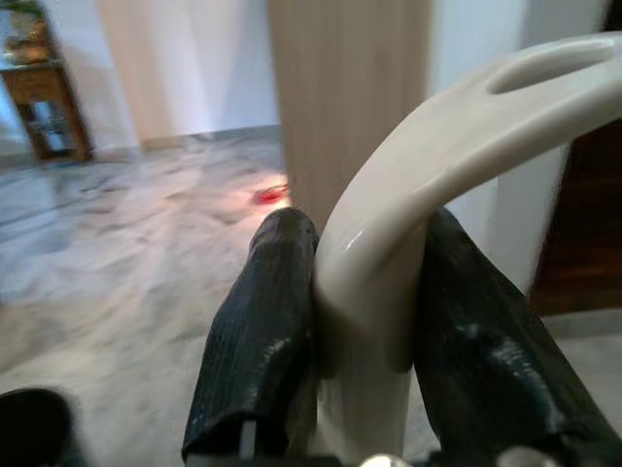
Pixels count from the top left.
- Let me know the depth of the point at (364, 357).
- I'd estimate 7.2 cm.
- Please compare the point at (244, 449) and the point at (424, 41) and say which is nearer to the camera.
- The nearer one is the point at (244, 449).
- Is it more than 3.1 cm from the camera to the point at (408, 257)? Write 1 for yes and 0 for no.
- 1
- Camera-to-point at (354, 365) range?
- The camera is 7.4 cm from the point at (354, 365).
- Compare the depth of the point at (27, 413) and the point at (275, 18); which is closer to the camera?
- Going with the point at (27, 413).
